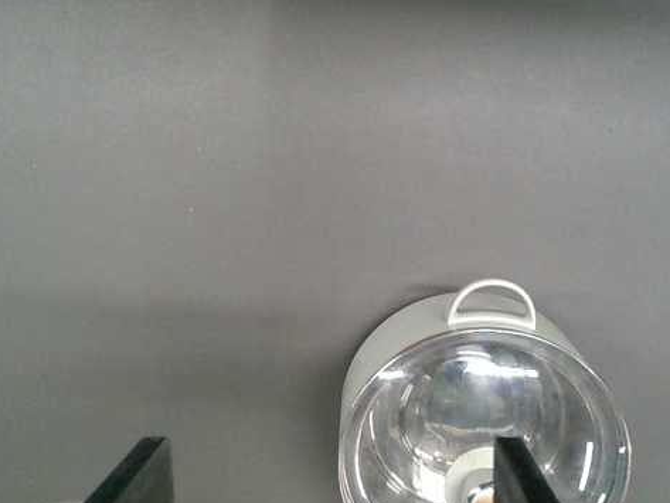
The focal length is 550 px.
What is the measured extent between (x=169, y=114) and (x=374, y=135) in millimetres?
204

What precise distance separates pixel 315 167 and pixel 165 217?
0.16 metres

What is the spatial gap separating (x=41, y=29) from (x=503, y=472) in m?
0.59

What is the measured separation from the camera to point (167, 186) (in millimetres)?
561

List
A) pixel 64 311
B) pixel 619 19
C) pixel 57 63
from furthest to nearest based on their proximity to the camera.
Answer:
1. pixel 64 311
2. pixel 57 63
3. pixel 619 19

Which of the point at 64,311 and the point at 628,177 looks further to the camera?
the point at 64,311

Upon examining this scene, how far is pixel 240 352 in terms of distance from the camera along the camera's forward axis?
583mm

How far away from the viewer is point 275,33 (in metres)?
0.53

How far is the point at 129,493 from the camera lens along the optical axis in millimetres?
127

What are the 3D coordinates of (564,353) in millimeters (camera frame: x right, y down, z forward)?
(182, 81, 426)

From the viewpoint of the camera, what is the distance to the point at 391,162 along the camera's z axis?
0.54 metres

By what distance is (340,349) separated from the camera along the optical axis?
57.4 centimetres

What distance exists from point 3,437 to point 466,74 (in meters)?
0.63

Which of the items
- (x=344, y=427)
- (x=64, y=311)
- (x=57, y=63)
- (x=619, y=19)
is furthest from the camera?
(x=64, y=311)

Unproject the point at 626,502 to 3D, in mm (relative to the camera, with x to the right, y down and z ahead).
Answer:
(320, 275, 578)

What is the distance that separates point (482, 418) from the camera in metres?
0.55

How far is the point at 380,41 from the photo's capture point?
52.7 centimetres

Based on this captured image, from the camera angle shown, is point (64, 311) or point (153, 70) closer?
point (153, 70)

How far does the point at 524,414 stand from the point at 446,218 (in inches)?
8.36

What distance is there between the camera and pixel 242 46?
1.758ft

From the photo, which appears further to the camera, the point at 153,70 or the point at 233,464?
the point at 233,464

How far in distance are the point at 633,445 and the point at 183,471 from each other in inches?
19.38

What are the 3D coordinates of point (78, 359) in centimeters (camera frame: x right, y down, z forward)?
(-27.6, 11.6, 59.6)
